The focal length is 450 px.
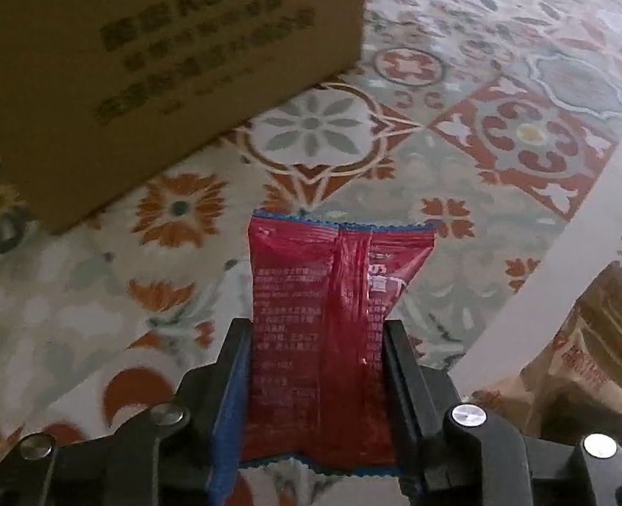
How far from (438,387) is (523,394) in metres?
0.06

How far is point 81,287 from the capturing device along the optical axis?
197mm

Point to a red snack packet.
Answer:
(329,329)

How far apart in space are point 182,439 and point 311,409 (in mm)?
35

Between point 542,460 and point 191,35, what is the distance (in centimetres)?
20.9

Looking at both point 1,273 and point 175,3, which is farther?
point 1,273

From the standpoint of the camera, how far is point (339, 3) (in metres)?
0.23

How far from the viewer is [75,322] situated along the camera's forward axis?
0.19 m

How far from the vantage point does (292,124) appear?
0.828 feet

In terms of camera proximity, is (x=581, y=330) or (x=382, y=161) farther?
(x=382, y=161)

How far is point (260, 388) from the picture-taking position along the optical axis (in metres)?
0.11

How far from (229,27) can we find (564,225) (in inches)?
7.76

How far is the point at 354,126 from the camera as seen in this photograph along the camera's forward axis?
250mm

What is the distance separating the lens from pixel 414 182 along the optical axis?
223 mm

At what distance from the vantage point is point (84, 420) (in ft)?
0.53

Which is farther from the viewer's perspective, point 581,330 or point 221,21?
point 221,21

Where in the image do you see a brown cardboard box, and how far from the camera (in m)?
(170, 32), 0.178 m

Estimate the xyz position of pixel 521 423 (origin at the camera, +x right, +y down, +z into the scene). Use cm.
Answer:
(7.0, 5.9, 13.0)

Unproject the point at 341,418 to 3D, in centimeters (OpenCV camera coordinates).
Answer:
(0.7, 4.0, 10.2)
